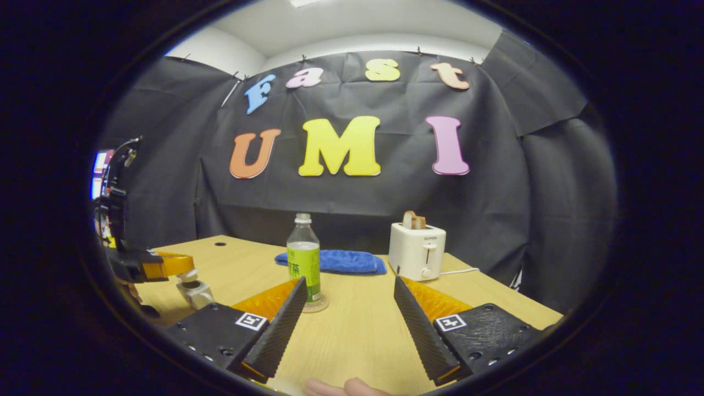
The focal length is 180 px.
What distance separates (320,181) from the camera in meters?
0.737

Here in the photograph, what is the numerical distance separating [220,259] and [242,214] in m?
0.384

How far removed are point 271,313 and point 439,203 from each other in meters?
0.675

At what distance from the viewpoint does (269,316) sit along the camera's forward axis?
7.4 centimetres

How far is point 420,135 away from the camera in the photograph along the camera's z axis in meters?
0.657

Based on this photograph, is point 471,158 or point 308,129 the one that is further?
point 308,129

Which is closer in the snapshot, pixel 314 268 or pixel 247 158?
pixel 314 268

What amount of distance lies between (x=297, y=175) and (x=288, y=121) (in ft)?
1.246

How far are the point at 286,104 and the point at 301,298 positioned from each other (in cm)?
108.7

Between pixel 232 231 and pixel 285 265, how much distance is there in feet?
1.870

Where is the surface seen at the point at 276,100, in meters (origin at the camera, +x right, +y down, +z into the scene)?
(-0.488, -0.730, 0.856)

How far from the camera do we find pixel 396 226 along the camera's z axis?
0.549 m

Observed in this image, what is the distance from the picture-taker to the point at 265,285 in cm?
35.5

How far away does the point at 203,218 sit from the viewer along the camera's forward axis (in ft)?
2.791

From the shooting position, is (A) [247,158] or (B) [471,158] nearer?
(B) [471,158]

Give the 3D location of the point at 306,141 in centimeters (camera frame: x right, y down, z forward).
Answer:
(-22.9, -33.1, 77.7)

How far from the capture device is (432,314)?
0.256ft

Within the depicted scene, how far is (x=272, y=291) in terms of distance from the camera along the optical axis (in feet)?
0.354

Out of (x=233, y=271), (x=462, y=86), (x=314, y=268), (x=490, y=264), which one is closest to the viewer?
(x=314, y=268)

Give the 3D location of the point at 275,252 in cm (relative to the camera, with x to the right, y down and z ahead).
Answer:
(-31.3, 22.8, 63.3)

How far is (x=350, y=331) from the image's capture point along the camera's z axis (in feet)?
0.748

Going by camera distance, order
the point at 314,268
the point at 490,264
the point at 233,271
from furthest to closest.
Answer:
1. the point at 490,264
2. the point at 233,271
3. the point at 314,268

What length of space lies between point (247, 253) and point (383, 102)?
97.6 centimetres
